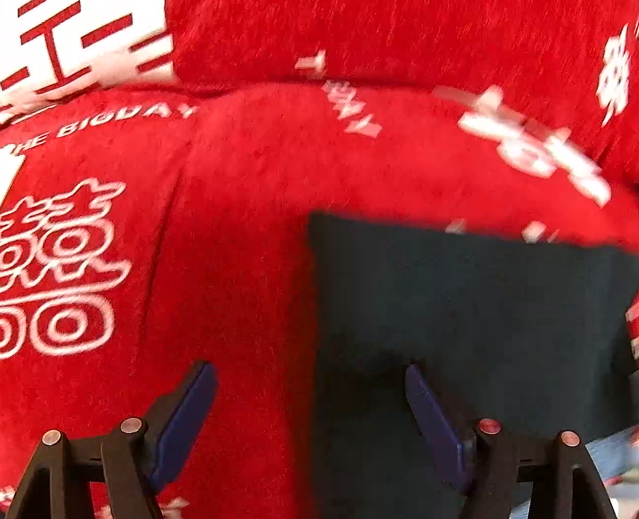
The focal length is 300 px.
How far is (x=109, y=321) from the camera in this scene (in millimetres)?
177

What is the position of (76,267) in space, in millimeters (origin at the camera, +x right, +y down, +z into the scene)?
(-193, 2, 186)

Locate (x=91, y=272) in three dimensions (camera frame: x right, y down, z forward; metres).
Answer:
(-0.178, 0.007, 0.189)

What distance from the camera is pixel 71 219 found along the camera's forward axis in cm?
20.5

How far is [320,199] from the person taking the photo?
23.5cm

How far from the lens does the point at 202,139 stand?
0.979 feet

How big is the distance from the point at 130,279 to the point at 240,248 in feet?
0.294

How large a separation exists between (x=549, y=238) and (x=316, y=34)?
0.341m

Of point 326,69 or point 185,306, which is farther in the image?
point 326,69

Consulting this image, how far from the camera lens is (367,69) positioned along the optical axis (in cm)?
33.3

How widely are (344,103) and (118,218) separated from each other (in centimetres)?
27.2

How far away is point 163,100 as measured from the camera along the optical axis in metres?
0.323

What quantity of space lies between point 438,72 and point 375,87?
9.0 cm

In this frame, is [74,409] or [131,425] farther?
[74,409]

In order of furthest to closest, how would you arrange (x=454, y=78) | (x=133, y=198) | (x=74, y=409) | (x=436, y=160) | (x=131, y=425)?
1. (x=454, y=78)
2. (x=436, y=160)
3. (x=133, y=198)
4. (x=74, y=409)
5. (x=131, y=425)

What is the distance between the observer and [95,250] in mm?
200

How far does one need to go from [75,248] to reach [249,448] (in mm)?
208

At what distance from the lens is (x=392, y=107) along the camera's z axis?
33.6 centimetres

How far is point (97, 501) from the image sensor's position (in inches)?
4.13

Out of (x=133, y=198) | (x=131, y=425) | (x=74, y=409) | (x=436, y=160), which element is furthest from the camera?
(x=436, y=160)

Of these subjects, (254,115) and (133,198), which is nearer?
(133,198)

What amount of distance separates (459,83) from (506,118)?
120mm

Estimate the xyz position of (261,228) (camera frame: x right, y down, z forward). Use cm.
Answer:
(-4.2, -2.3, 22.1)
